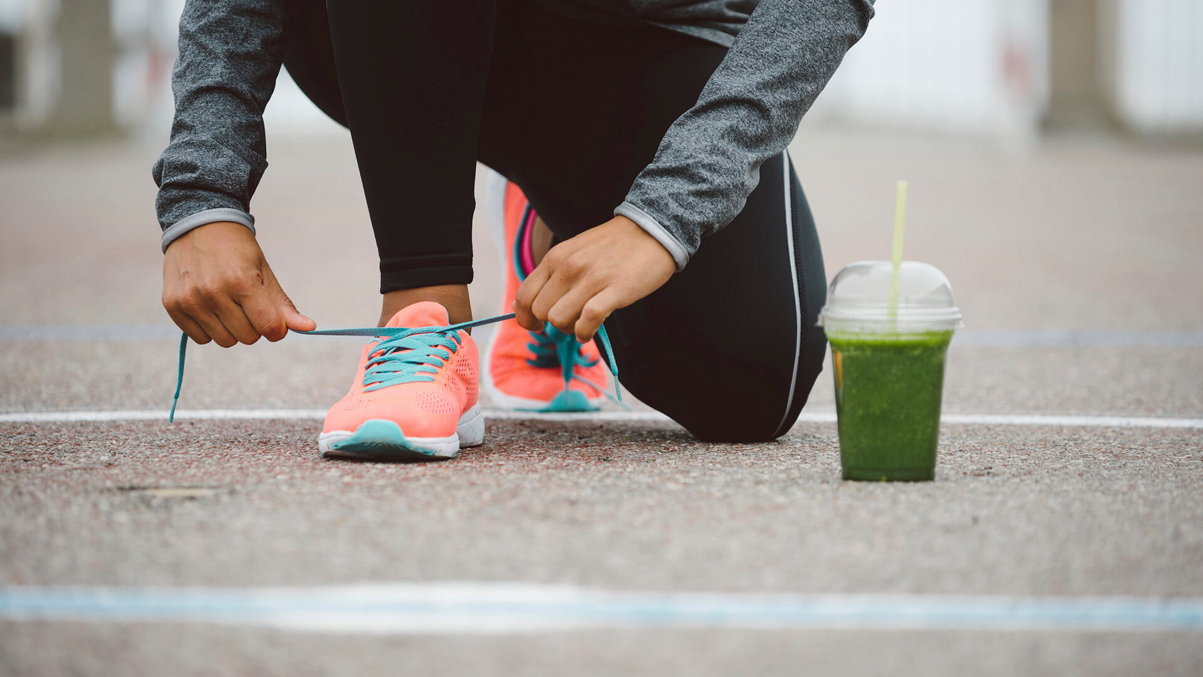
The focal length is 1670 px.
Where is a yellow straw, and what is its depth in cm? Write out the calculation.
Location: (898, 245)
Opposite edges: (893, 316), (902, 180)
Apparent size = √((902 - 893)² + (316 - 180)²) = 136 px
Physical size ≈ 9.1 cm
Depth = focal length × physical size / apparent size = 1670 × 9.1 / 136 = 111.7 cm
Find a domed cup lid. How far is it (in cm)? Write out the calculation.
Location: (874, 300)
Opposite edges: (828, 299), (952, 300)
Apparent size = √((952 - 828)² + (300 - 299)²) = 124 px
Physical size ≈ 8.3 cm
Depth = focal length × physical size / apparent size = 1670 × 8.3 / 124 = 111.8 cm
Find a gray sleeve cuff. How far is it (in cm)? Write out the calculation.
Location: (206, 220)
Opposite edges: (163, 232), (249, 214)
Apparent size = √((249 - 163)² + (232 - 214)²) = 88 px
Physical size ≈ 6.5 cm
Depth = focal length × physical size / apparent size = 1670 × 6.5 / 88 = 123.4 cm
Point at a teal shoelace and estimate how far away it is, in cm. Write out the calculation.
Location: (416, 352)
Opposite edges: (182, 363), (608, 346)
Apparent size = √((608 - 182)² + (363 - 346)²) = 426 px
Physical size ≈ 31.5 cm
Depth = focal length × physical size / apparent size = 1670 × 31.5 / 426 = 123.5 cm
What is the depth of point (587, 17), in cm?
134.7
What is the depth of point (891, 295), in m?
1.11
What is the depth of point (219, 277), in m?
1.20
